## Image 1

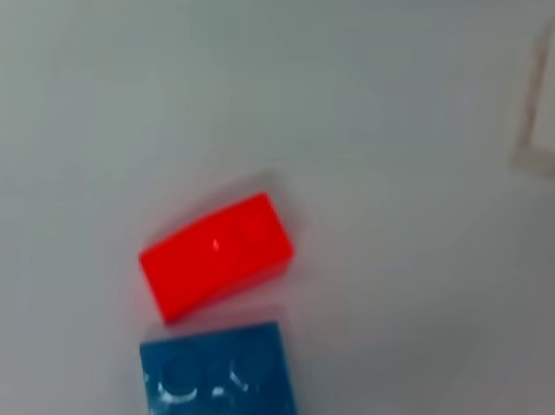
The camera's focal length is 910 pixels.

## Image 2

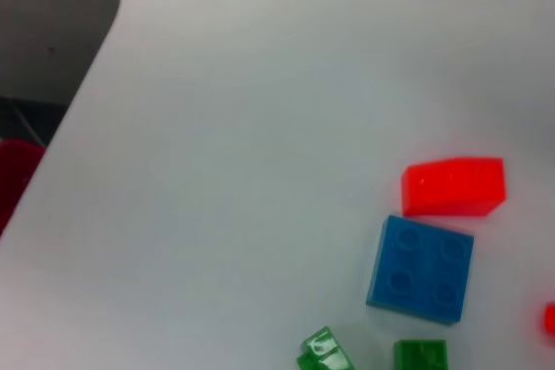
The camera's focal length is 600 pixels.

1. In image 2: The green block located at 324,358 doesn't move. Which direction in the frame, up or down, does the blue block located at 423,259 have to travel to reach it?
Down
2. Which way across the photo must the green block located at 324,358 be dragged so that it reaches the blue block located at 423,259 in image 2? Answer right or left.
Right
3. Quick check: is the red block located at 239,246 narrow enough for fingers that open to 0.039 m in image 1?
Yes
